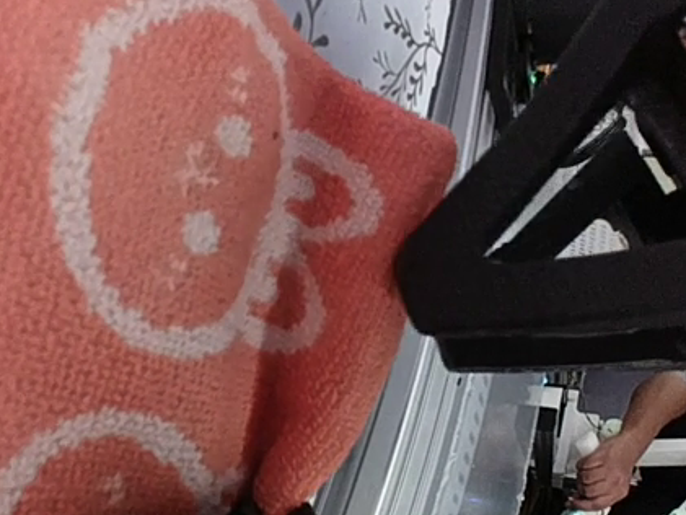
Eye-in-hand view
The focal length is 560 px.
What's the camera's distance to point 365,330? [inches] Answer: That's 3.6 inches.
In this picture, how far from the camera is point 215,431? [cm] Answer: Estimated at 7.8 centimetres.
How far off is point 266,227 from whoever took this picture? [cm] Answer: Looks like 8.6 centimetres.
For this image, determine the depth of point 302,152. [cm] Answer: Somewhere near 9.1 centimetres.
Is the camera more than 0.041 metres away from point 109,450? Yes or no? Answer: yes
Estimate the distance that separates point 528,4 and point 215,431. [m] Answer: Estimated: 0.337 metres.
